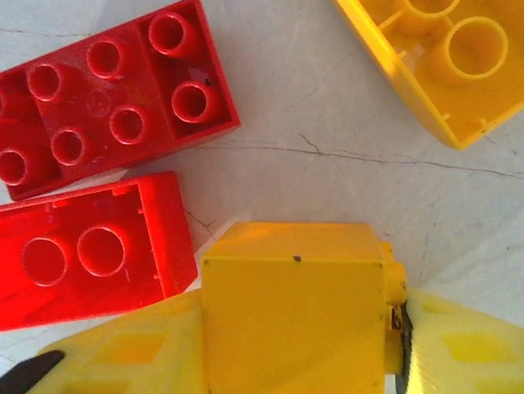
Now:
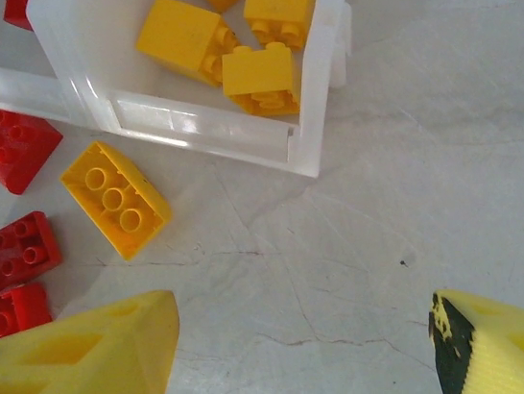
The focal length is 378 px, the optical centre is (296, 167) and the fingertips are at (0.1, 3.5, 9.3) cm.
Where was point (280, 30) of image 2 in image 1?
out of view
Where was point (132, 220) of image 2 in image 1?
[478, 49]
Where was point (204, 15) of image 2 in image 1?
out of view
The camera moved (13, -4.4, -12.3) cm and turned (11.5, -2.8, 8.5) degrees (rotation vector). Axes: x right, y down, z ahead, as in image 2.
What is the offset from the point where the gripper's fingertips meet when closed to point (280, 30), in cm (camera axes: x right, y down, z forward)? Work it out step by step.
Match in image 1: out of view, so can't triangulate
Estimated depth ≈ 19.6 cm
Right of the camera = (x - centre x) · depth / focal length = (280 - 296) · 19.6 / 378 = -0.8 cm
Down from the camera = (y - centre y) · depth / focal length = (30 - 167) · 19.6 / 378 = -7.1 cm
From the fingertips = (right, down, depth) - fingertips = (-0.8, -7.1, 19.6) - (0.1, 3.5, 9.3) = (-0.9, -10.6, 10.3) cm
If I closed now, would that point be between the fingertips? no
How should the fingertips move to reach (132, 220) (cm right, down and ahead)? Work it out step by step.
Match in image 1: (478, 49)
Lens distortion: small
Without the rotation = (478, 49) rotated by (-11.5, 2.8, -8.5) degrees = (478, 100)
Parallax in x = 478 - 132 = 346 px
Pixels from centre = 478 - 296 = 182 px
Depth = (focal length · move right - pixels from centre · move ahead) / parallax = (378 · 13 - 182 · (-12.3)) / 346 = (4914 - (-2238.6)) / 346 = 7152.6 / 346 = 20.7 cm
Right of the camera = (x - centre x) · depth / focal length = (132 - 296) · 20.7 / 378 = -9.0 cm
Down from the camera = (y - centre y) · depth / focal length = (220 - 167) · 20.7 / 378 = 2.9 cm
From the fingertips = (right, down, depth) - fingertips = (-9.0, 2.9, 20.7) - (0.1, 3.5, 9.3) = (-9.1, -0.6, 11.4) cm
If I closed now, would that point be between the fingertips? no
